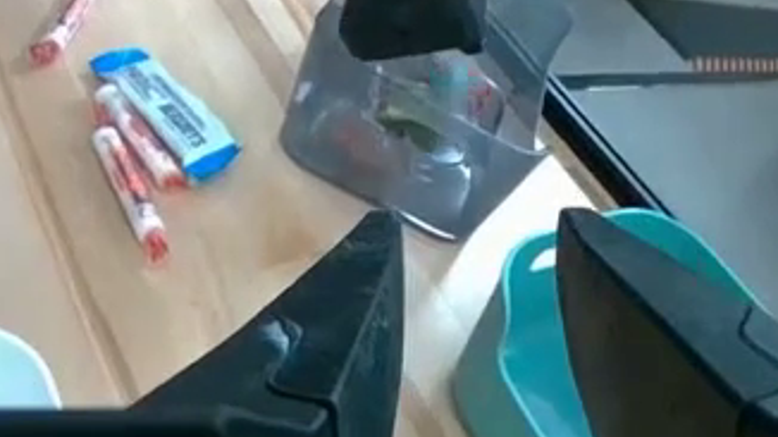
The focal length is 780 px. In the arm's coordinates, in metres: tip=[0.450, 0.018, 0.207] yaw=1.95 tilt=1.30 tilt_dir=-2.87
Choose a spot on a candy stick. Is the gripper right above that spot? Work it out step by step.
Candy stick: pixel (125, 180)
Spot straight below the gripper: below the image
Gap right in the image ≈ -0.078 m
Gap up in the image ≈ 0.188 m
Image right, in the arm's axes = (cos(yaw), sin(yaw)) = (cos(1.95), sin(1.95)) = (-0.370, 0.929)
Image up, in the arm's axes = (-sin(yaw), cos(yaw)) = (-0.929, -0.370)
Move = gap right × image right + gap up × image up = -0.078 × (-0.370, 0.929) + 0.188 × (-0.929, -0.370) = (-0.146, -0.142) m
New position = tip + move = (0.450, 0.018) + (-0.146, -0.142) = (0.304, -0.124) m
Length of the move = √((-0.146)² + (-0.142)²) = 0.204 m
Lined up (within 0.02 m)? 0.204 ≥ 0.02, so no
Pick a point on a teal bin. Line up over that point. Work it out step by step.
Teal bin: pixel (521, 426)
Spot straight below the gripper: below the image
Gap right in the image ≈ 0.102 m
Gap up in the image ≈ 0.095 m
Image right, in the arm's axes = (cos(yaw), sin(yaw)) = (cos(1.95), sin(1.95)) = (-0.370, 0.929)
Image up, in the arm's axes = (-sin(yaw), cos(yaw)) = (-0.929, -0.370)
Move = gap right × image right + gap up × image up = 0.102 × (-0.370, 0.929) + 0.095 × (-0.929, -0.370) = (-0.126, 0.060) m
New position = tip + move = (0.450, 0.018) + (-0.126, 0.060) = (0.324, 0.078) m
Length of the move = √((-0.126)² + 0.060²) = 0.140 m
Already lined up (within 0.02 m)? 0.140 ≥ 0.02, so no
